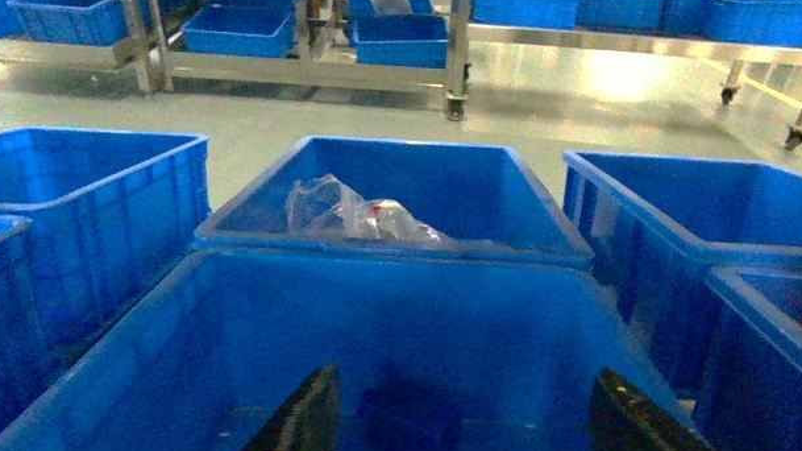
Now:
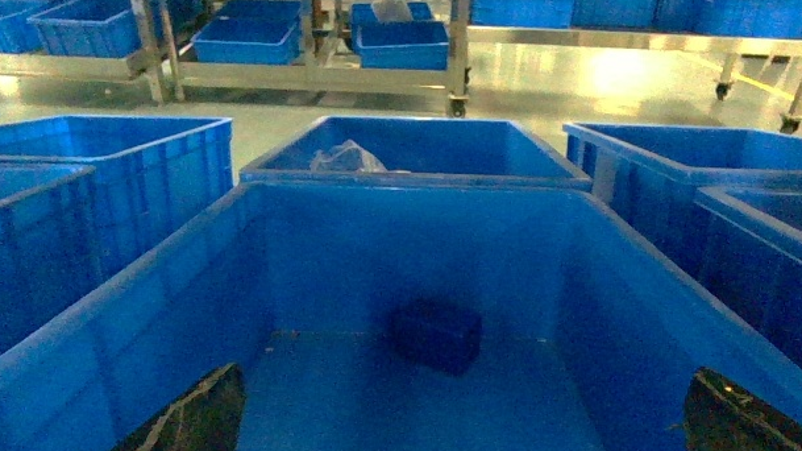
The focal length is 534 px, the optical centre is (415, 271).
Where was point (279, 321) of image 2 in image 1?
[239, 397]
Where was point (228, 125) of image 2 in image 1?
[204, 144]
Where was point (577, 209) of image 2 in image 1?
[572, 295]
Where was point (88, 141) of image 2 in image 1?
[54, 156]
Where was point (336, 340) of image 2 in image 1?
hidden
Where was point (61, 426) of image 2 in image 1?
out of view
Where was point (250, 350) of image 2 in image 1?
[200, 443]
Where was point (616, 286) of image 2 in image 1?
hidden
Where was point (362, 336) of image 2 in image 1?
hidden
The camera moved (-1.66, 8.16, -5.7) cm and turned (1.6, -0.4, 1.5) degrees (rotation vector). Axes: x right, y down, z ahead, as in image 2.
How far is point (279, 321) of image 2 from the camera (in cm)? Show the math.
Same point in image 1: (239, 397)
Lens distortion: small
Without the rotation = (239, 397) rotated by (-1.6, 0.4, -1.5) degrees = (245, 417)
Shift in y = 417 − 321 = 96 px
Pixels from centre = 417 − 271 = 146 px
Depth = (focal length × move down − pixels from centre × move ahead) / shift = (534 × 8.16 − 146 × (-5.7)) / 96 = (4357.44 − (-832.2)) / 96 = 5189.64 / 96 = 54.1 cm
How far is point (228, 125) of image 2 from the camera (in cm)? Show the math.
Same point in image 1: (204, 144)
Lens distortion: small
Without the rotation = (204, 144) rotated by (-1.6, 0.4, -1.5) degrees = (207, 165)
Shift in y = 165 − 125 = 40 px
Pixels from centre = 165 − 271 = -106 px
Depth = (focal length × move down − pixels from centre × move ahead) / shift = (534 × 8.16 − (-106) × (-5.7)) / 40 = (4357.44 − 604.2) / 40 = 3753.24 / 40 = 93.8 cm
